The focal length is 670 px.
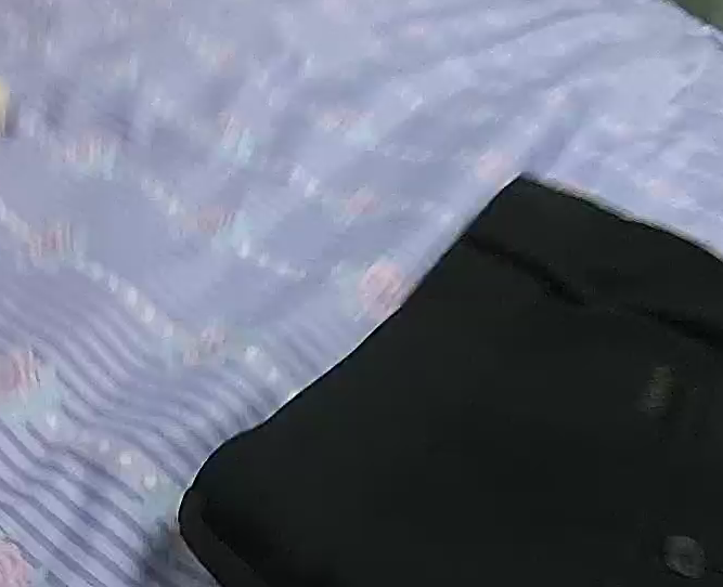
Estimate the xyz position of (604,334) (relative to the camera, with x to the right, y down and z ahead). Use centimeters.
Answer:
(8.5, 1.2, 22.6)

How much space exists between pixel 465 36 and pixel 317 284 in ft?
0.962

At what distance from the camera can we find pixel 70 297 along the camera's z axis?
215 millimetres

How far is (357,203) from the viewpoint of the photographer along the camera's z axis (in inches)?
10.86

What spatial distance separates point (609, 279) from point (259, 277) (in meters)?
0.129

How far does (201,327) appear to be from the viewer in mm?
214

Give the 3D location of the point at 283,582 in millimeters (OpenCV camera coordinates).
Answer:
(-18, 61, 135)

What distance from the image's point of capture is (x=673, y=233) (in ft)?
0.883

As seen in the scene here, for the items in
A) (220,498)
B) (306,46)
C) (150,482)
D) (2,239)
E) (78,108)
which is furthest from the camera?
(306,46)

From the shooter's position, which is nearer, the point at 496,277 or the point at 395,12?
the point at 496,277

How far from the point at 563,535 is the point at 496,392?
4.9 centimetres

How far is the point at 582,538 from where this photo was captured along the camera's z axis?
169mm

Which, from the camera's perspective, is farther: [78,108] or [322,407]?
[78,108]

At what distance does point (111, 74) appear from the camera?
0.321 meters

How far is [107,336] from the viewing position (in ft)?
0.672

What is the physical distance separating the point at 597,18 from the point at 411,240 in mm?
503

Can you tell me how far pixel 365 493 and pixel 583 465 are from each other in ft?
0.237

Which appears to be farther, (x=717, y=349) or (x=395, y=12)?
(x=395, y=12)

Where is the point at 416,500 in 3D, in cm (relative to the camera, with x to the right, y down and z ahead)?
(1.3, 5.2, 16.1)

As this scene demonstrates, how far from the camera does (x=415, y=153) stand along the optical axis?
311mm

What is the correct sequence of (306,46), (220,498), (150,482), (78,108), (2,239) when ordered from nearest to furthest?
(220,498), (150,482), (2,239), (78,108), (306,46)

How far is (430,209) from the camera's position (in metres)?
0.280

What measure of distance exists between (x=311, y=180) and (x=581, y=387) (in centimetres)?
14.2
